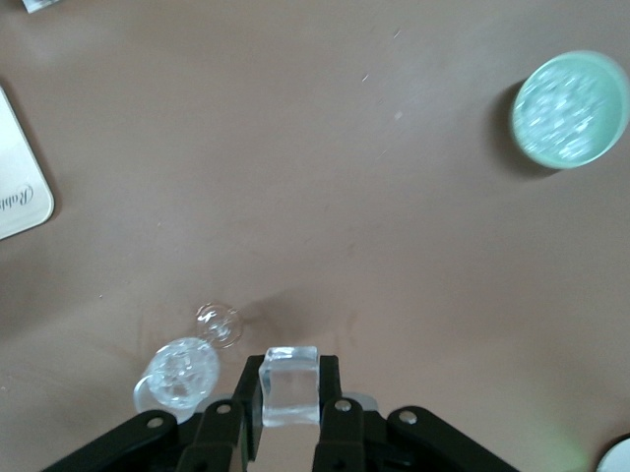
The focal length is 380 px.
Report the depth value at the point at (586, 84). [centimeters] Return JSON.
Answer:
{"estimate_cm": 47.4}
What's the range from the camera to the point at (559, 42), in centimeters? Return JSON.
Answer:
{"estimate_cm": 49.9}
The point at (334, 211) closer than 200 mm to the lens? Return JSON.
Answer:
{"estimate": false}
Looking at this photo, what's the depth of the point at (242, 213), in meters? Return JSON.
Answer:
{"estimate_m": 0.555}
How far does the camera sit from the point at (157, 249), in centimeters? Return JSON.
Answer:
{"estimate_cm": 56.9}
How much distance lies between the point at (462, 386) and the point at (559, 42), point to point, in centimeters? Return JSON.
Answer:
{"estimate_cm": 50.5}
